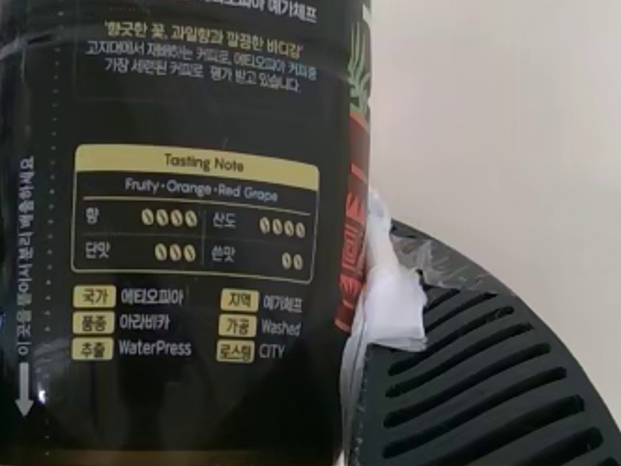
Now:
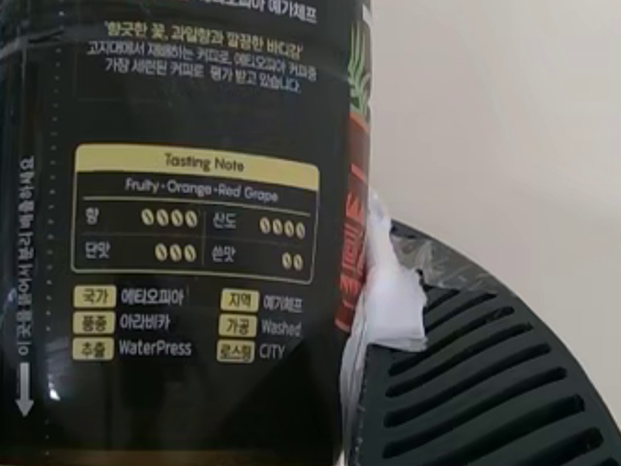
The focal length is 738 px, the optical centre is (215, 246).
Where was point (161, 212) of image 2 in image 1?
moved
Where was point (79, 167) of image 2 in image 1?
moved
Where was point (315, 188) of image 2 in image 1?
moved
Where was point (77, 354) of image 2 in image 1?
moved
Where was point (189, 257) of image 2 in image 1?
moved
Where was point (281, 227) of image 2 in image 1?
moved
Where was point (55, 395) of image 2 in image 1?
moved
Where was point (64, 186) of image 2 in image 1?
moved
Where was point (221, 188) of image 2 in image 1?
moved
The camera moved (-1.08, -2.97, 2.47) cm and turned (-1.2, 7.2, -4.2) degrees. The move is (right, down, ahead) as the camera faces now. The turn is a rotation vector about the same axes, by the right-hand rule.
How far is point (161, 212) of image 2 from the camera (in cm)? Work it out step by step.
Same point in image 1: it moved, so can't triangulate
Estimated depth ≈ 9.2 cm
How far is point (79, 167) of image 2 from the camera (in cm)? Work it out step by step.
Same point in image 1: it moved, so can't triangulate
Estimated depth ≈ 9.3 cm
